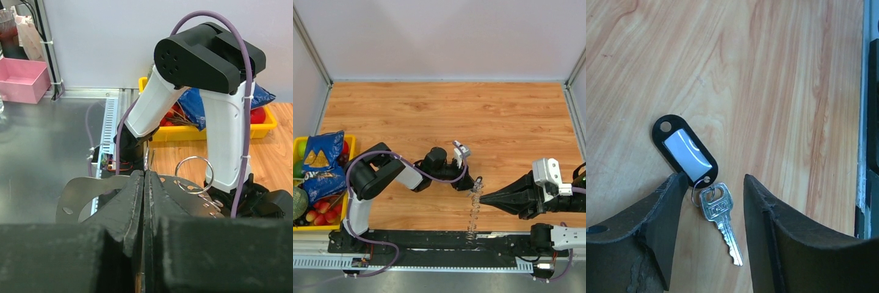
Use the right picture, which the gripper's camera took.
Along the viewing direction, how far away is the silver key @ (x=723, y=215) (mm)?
It's 163 mm away.
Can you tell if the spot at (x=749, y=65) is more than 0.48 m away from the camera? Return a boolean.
False
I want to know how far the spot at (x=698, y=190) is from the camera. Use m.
About 0.159 m.
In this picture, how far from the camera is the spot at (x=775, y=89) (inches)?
9.0 in or so.
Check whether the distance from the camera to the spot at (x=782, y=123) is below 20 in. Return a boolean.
True
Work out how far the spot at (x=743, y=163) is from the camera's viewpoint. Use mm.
It's about 186 mm away.
